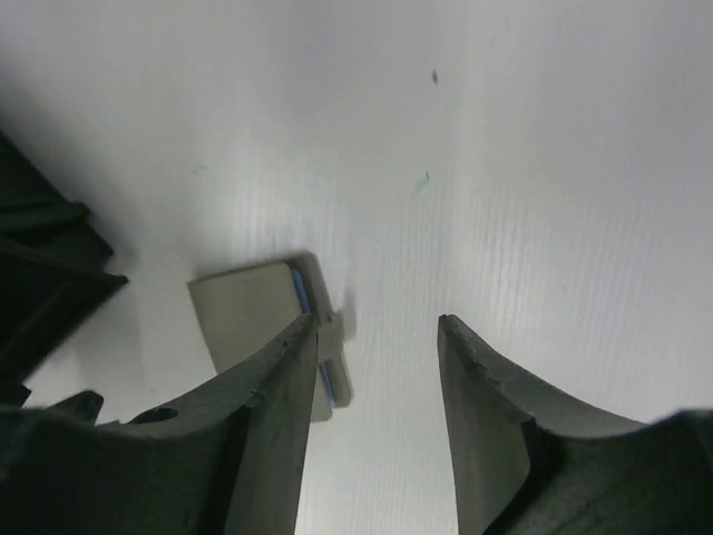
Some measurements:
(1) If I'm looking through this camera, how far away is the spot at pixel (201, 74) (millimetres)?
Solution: 286 millimetres
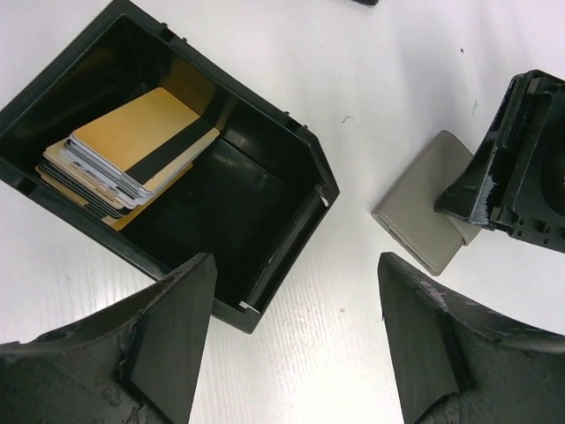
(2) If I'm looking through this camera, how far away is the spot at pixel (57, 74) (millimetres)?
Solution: 207 millimetres
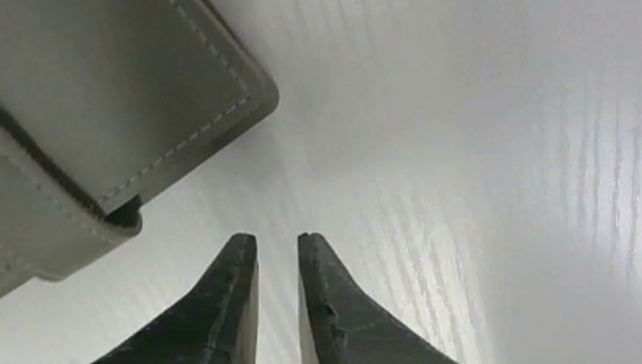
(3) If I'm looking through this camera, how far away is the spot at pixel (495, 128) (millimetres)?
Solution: 167 millimetres
